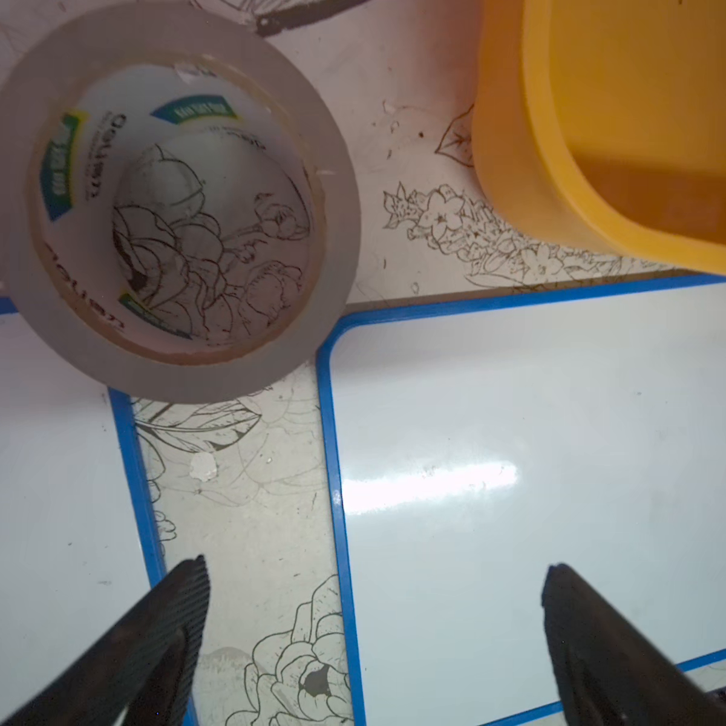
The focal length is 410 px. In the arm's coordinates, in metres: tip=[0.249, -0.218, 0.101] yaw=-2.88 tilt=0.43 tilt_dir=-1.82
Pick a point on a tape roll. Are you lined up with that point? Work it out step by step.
Tape roll: at (169, 202)
Where the gripper would land: (333, 456)
Offset right in the picture ≈ -0.063 m
Offset up in the picture ≈ 0.100 m
Picture right, in the arm's axes = (cos(yaw), sin(yaw)) = (cos(-2.88), sin(-2.88)) = (-0.966, -0.259)
Picture up, in the arm's axes = (-sin(yaw), cos(yaw)) = (0.259, -0.966)
Move = offset right · picture right + offset up · picture up = -0.063 · (-0.966, -0.259) + 0.100 · (0.259, -0.966) = (0.087, -0.080) m
Target = tip + move = (0.249, -0.218) + (0.087, -0.080) = (0.336, -0.298) m
Distance to move = √(0.087² + (-0.080)²) = 0.118 m
Lined up (within 0.02 m)? 0.118 ≥ 0.02, so no
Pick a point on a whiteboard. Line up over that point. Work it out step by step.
Whiteboard: at (612, 429)
Where the gripper would land: (333, 456)
Offset right in the picture ≈ 0.145 m
Offset up in the picture ≈ 0.004 m
Picture right, in the arm's axes = (cos(yaw), sin(yaw)) = (cos(-2.88), sin(-2.88)) = (-0.966, -0.259)
Picture up, in the arm's axes = (-sin(yaw), cos(yaw)) = (0.259, -0.966)
Move = offset right · picture right + offset up · picture up = 0.145 · (-0.966, -0.259) + 0.004 · (0.259, -0.966) = (-0.139, -0.041) m
Target = tip + move = (0.249, -0.218) + (-0.139, -0.041) = (0.110, -0.259) m
Distance to move = √((-0.139)² + (-0.041)²) = 0.145 m
Lined up before the move (within 0.02 m)? 0.145 ≥ 0.02, so no
